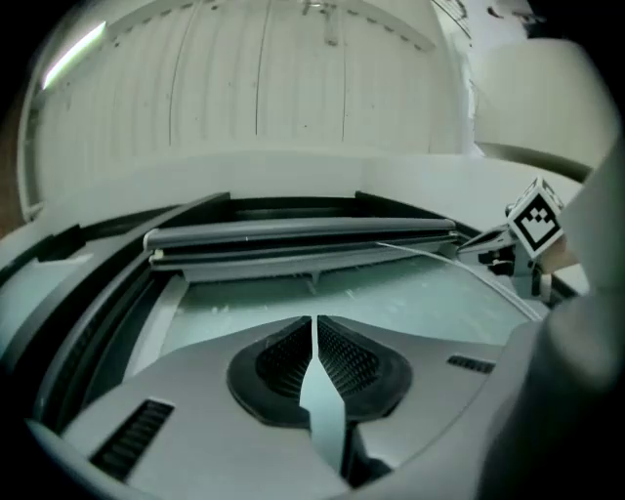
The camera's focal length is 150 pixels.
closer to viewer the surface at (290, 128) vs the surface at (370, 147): The surface at (290, 128).
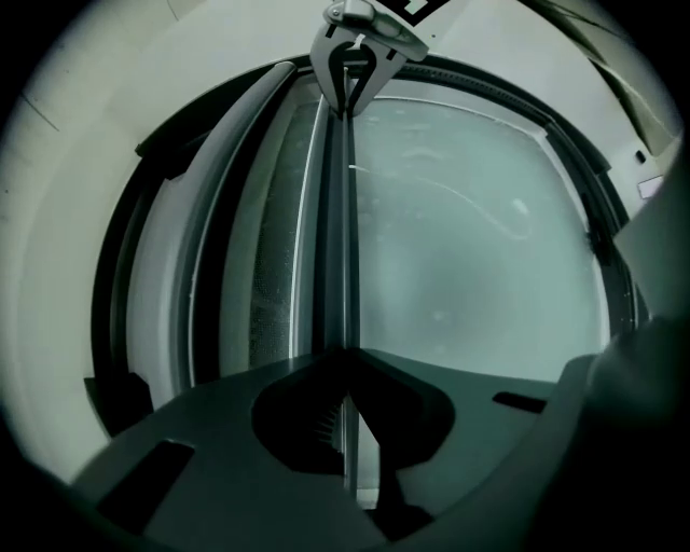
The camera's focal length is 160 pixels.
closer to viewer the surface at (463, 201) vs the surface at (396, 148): The surface at (463, 201).
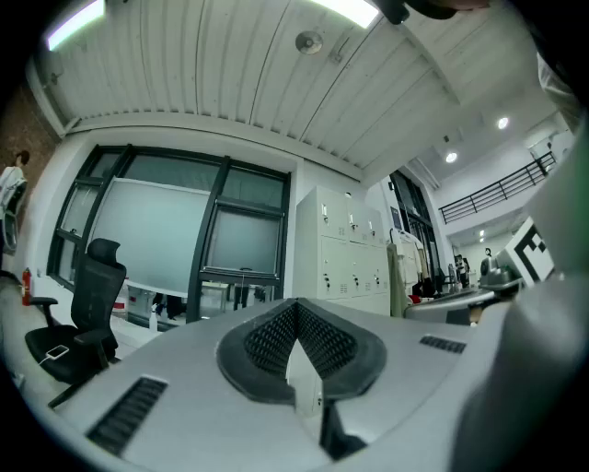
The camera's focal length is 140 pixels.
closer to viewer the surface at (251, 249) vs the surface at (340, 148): The surface at (251, 249).
